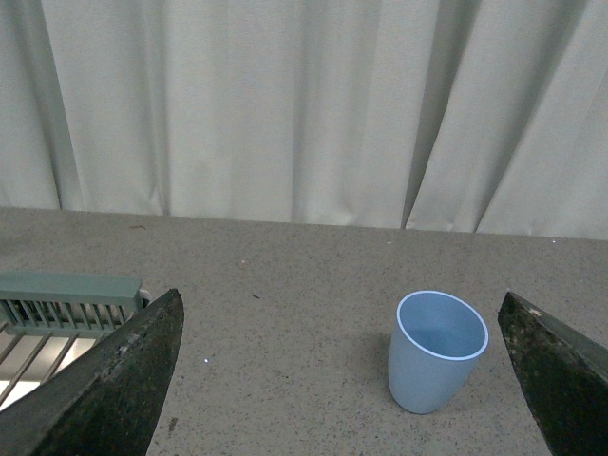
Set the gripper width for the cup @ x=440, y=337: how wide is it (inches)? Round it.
3 in
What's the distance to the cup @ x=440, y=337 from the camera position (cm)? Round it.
38 cm
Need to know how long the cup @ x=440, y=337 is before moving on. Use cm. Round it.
12 cm
